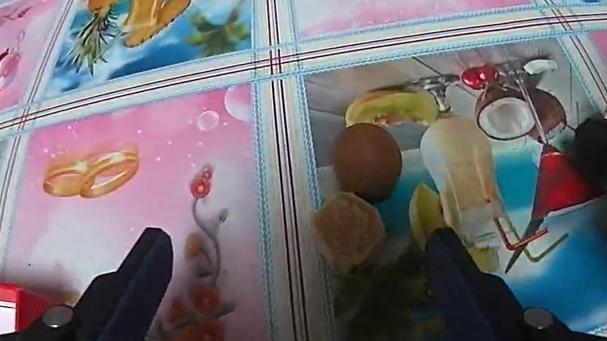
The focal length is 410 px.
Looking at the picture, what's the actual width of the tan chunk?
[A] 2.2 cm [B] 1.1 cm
A
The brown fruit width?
2.5 cm
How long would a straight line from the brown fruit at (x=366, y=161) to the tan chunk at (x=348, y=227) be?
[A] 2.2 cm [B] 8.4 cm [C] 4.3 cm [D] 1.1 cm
A
